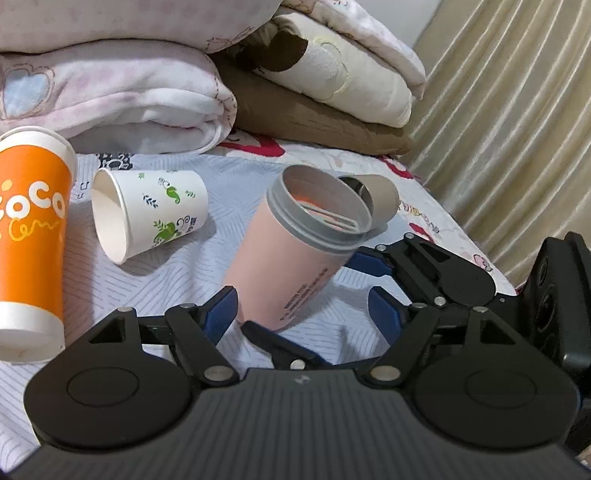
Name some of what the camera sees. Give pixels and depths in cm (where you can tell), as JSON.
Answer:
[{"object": "curtain", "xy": [506, 123], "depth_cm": 80.3}, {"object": "pink cup", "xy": [285, 256], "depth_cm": 14.6}, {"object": "white paper cup", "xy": [145, 211], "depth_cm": 16.2}, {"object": "beige tumbler", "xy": [373, 199]}]

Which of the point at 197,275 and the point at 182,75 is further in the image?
the point at 182,75

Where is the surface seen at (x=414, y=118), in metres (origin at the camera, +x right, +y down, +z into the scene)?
(0.554, -0.561, 1.154)

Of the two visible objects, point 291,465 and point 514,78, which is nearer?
point 291,465

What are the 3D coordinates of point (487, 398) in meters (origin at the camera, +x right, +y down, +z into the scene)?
(0.042, 0.036, 0.045)

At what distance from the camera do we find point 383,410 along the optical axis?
49mm

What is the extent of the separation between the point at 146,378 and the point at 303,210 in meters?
0.099

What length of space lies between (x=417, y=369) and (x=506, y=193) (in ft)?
3.518

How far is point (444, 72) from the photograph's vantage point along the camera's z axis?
3.222 ft

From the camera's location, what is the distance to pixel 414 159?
3.875 ft

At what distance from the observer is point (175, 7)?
189 mm

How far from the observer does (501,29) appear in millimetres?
701

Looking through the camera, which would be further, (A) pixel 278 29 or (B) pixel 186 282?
(A) pixel 278 29

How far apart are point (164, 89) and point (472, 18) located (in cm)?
136.0

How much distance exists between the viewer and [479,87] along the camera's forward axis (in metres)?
0.878

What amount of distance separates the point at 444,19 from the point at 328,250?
1.472 metres

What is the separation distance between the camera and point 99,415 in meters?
0.040

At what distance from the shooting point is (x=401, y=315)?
0.366 ft
